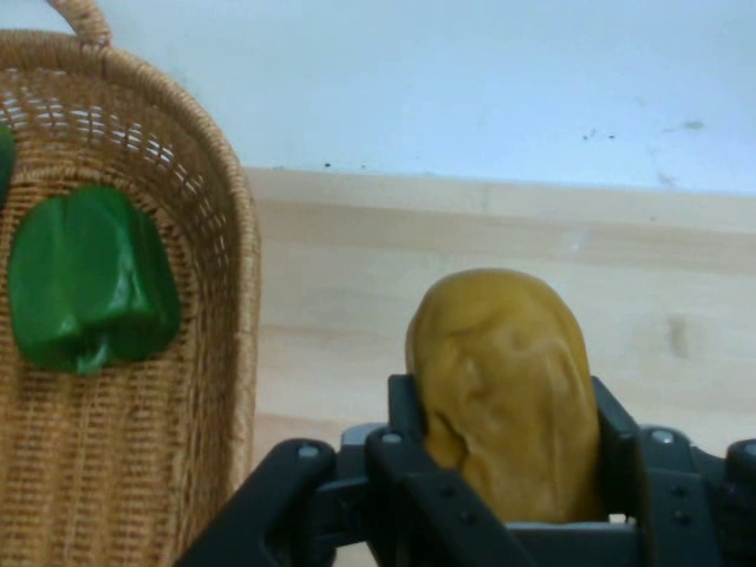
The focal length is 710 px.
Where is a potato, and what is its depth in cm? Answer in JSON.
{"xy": [501, 391], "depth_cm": 15.1}
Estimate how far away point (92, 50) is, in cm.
35.3
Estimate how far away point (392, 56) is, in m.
0.433
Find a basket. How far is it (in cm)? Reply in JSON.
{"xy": [225, 295], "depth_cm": 35.3}
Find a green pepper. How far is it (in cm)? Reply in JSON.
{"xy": [89, 278], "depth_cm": 32.1}
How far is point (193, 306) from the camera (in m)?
0.378
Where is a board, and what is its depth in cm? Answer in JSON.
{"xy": [343, 284], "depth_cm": 39.1}
